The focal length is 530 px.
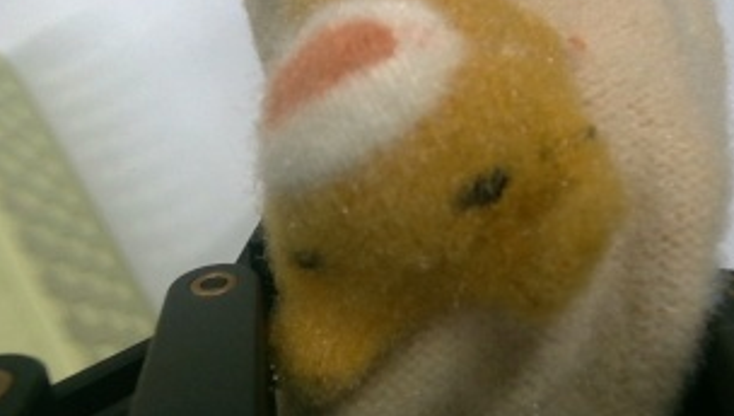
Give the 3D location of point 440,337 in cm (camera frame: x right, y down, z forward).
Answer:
(0.9, 1.6, 6.5)

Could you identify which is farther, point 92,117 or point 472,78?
point 92,117

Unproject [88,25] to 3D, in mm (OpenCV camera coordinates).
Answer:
(-129, -85, 255)

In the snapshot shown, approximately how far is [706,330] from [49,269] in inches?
6.34

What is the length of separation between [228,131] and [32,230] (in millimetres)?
91

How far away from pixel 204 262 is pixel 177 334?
6.00 inches

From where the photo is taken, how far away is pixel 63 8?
259 millimetres

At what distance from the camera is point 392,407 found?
0.07 metres

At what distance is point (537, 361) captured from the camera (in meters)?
0.06

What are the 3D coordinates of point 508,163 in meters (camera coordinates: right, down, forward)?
(0.016, -0.005, 0.057)

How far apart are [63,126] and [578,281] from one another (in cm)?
24.3

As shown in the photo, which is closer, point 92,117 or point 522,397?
point 522,397

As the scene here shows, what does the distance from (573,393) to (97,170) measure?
0.22m

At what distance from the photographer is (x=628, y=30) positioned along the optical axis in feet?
0.21

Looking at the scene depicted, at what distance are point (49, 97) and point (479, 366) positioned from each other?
247 millimetres

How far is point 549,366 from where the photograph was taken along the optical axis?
0.204ft

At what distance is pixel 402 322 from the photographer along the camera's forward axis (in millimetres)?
66

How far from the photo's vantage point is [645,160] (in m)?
0.06

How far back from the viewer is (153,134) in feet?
0.77

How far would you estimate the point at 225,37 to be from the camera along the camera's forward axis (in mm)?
247
